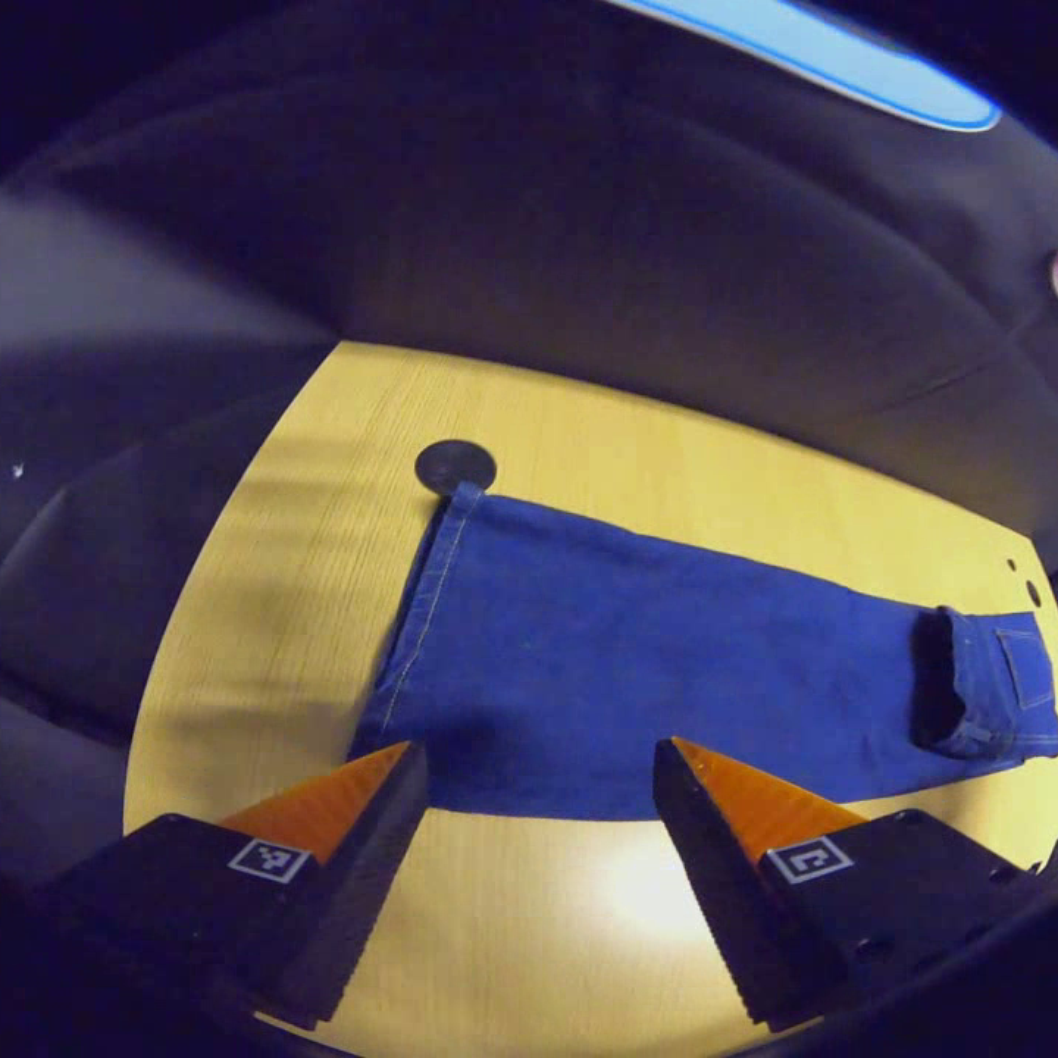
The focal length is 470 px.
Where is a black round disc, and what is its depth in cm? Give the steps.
Pixel: (454, 466)
Endpoints: (416, 473), (495, 460)
Size in pixels = √((495 - 416)² + (473 - 460)²) = 80 px
Physical size ≈ 5.3 cm
Distance from the camera = focal length × physical size / size in pixels = 470 × 5.3 / 80 = 31.1 cm
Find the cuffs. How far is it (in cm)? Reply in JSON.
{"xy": [425, 603], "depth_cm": 24.9}
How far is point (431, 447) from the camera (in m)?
0.307
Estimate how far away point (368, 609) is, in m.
0.242
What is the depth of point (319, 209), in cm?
18.4
